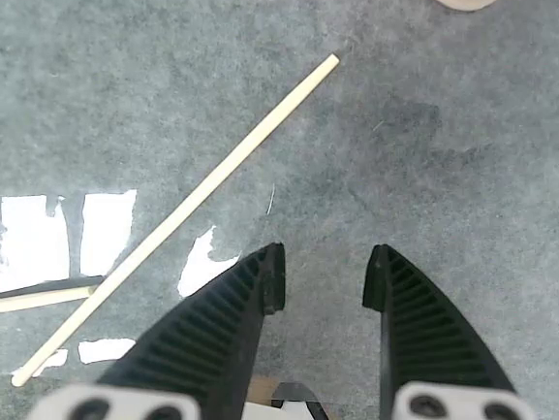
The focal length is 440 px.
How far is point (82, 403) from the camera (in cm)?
7.0
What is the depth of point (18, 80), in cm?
17.3
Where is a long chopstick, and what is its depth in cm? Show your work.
Pixel: (184, 211)
Endpoints: (12, 383), (336, 56)
Size in the image = sqrt((336 - 12)^2 + (383 - 56)^2) = 460 px
Real size: about 20.1 cm
Depth = focal length * real size / size in the image = 440 * 20.1 / 460 = 19.2 cm
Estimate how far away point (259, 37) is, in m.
0.177
